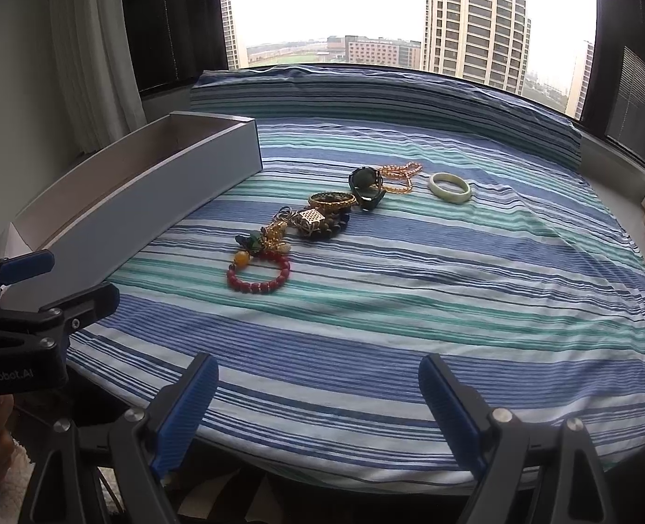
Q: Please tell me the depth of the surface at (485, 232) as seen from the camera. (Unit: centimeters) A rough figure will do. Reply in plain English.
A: Depth: 37 centimeters.
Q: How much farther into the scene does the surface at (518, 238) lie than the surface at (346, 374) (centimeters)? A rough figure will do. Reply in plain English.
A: 12 centimeters behind.
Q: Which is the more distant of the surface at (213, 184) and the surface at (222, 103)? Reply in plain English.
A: The surface at (222, 103) is the farther one.
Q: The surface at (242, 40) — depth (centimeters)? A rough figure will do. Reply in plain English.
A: Around 73 centimeters.
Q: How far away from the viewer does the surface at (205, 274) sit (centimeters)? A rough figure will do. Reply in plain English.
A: 33 centimeters or so.
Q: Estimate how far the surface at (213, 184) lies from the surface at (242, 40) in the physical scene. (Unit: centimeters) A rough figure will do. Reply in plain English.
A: About 71 centimeters apart.
